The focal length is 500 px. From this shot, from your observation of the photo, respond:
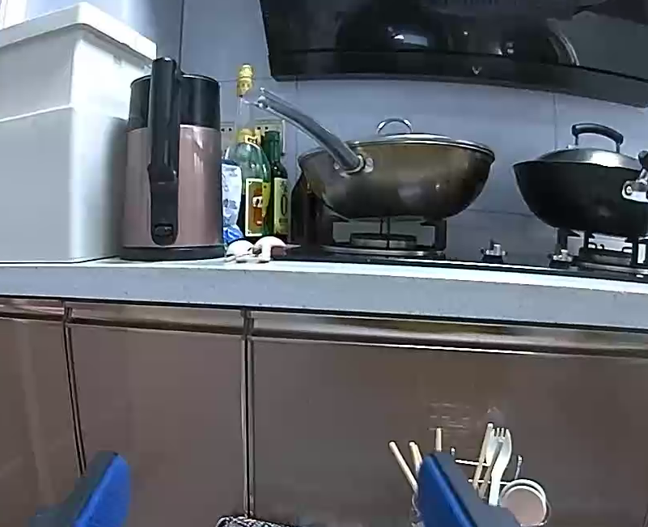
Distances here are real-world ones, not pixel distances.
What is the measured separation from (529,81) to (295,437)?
0.880m

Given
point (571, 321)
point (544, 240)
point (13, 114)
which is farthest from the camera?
point (544, 240)

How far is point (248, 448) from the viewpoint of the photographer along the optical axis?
0.581 meters

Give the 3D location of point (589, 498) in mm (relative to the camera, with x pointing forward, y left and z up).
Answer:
(531, -357, -291)

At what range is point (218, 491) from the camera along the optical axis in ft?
1.947

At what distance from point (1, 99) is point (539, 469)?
2.961 feet

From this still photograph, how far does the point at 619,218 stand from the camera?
2.273ft

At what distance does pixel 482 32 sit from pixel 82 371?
0.966m

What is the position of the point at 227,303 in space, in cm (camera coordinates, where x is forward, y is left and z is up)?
(55.9, 11.0, -4.6)

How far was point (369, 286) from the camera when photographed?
0.536 metres

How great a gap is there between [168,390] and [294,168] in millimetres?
638

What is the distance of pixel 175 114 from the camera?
1.933ft

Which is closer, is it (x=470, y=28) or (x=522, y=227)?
(x=470, y=28)

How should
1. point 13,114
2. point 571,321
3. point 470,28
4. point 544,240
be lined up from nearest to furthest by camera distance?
1. point 571,321
2. point 13,114
3. point 470,28
4. point 544,240

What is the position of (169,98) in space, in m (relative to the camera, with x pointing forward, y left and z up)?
(0.560, 0.182, 0.204)

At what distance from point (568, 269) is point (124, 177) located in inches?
24.27

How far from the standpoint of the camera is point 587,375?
51.7 centimetres

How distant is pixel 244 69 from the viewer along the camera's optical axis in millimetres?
879

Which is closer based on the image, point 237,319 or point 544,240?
point 237,319

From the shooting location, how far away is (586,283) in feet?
1.739

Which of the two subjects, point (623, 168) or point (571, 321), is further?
point (623, 168)

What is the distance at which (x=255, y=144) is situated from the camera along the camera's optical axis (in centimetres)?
89.8

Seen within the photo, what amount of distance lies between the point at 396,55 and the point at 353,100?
0.485ft
